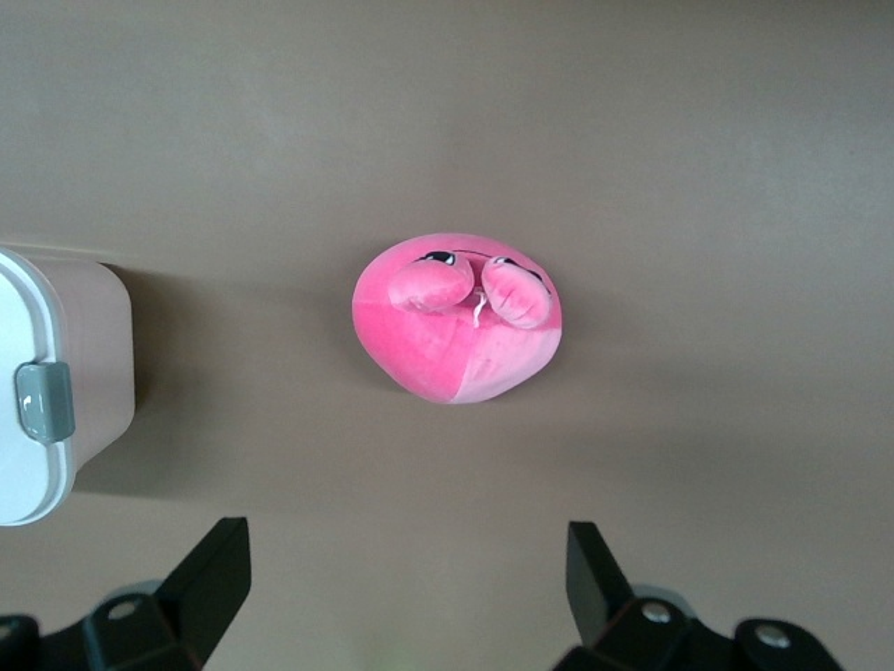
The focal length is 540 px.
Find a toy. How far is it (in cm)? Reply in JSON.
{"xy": [457, 315], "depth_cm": 40.0}
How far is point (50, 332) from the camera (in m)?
0.414
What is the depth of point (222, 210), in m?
0.536
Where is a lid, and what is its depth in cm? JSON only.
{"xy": [35, 378], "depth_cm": 40.1}
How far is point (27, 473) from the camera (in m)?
0.425
